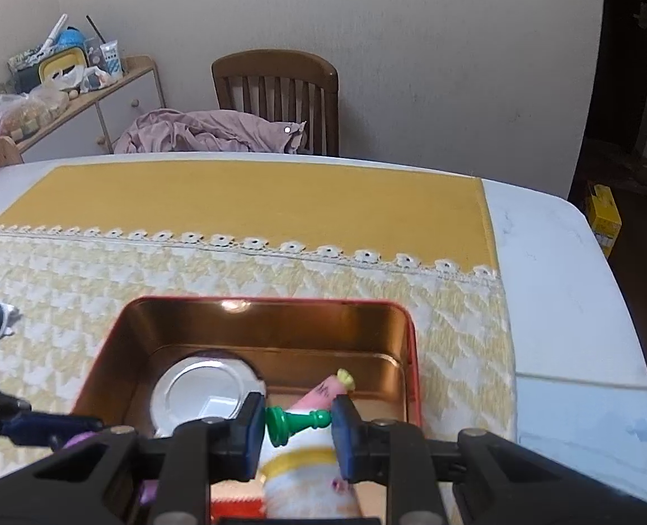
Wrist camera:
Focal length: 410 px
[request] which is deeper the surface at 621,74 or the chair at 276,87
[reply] The surface at 621,74.
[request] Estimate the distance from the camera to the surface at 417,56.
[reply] Roughly 1.01 m.
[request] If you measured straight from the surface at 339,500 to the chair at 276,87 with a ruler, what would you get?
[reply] Roughly 1.12 m.
